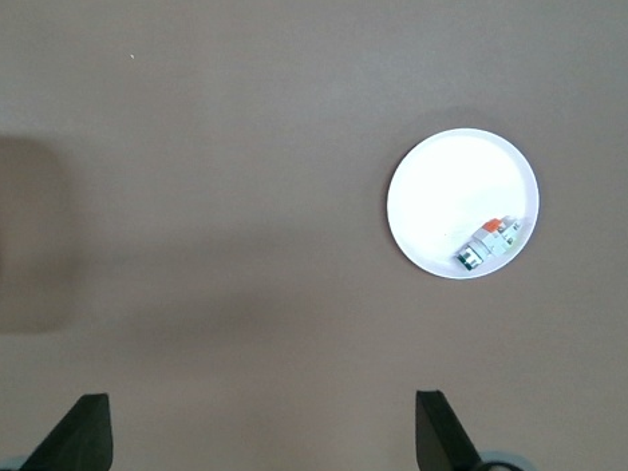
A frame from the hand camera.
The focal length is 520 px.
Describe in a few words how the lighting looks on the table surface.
Dim, with soft shadows
Length of the straight line joining the spot at column 451, row 319 and the spot at column 308, row 281? In centimetres, please. No need to be exact.
19 cm
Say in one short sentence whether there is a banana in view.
No, there is no banana in view.
Let me know the depth of the white plate near column 430, row 192. In centimetres, please. No need to be exact.
64 cm
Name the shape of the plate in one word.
Round
The spot at column 308, row 281 — depth? In centimetres, please. No need to be exact.
66 cm
